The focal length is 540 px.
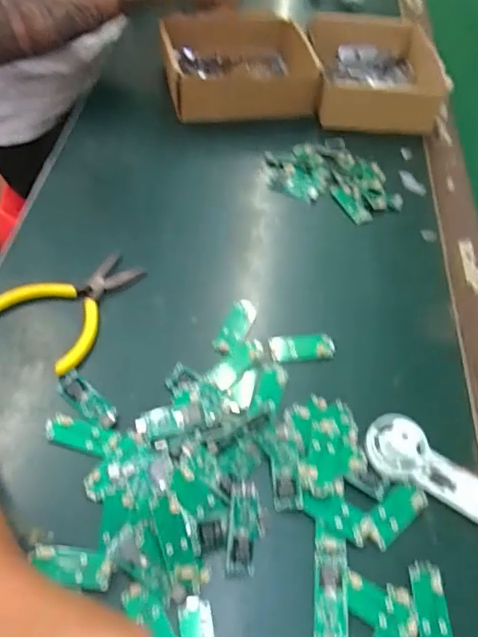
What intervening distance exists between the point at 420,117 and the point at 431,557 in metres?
0.463

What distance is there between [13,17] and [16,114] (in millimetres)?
189

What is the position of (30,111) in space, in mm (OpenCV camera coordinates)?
(-285, -282, 737)

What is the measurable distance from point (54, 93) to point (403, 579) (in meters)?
0.710

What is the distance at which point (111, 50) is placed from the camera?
28.50 inches

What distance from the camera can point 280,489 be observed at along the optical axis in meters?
0.354

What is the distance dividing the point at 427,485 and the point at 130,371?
0.248 metres

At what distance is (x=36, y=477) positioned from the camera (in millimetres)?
360

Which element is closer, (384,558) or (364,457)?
(384,558)

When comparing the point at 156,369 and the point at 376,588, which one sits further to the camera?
the point at 156,369

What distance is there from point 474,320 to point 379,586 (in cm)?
24.3

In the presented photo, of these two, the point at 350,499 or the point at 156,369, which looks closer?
the point at 350,499

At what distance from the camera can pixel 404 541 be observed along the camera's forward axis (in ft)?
1.128

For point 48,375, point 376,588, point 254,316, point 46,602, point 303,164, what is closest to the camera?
point 46,602

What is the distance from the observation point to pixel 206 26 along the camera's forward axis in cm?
66.7

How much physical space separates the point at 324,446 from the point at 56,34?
54.2 centimetres

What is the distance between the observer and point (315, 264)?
1.596 ft

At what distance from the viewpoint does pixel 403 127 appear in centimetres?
61.3

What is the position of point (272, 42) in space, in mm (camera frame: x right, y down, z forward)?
(41, -339, 664)

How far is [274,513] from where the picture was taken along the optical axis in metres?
0.351

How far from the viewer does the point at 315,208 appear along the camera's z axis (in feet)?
1.787

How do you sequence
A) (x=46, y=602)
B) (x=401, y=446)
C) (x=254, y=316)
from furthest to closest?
(x=254, y=316) > (x=401, y=446) > (x=46, y=602)

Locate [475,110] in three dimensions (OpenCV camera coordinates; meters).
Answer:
(0.555, -0.486, 1.268)
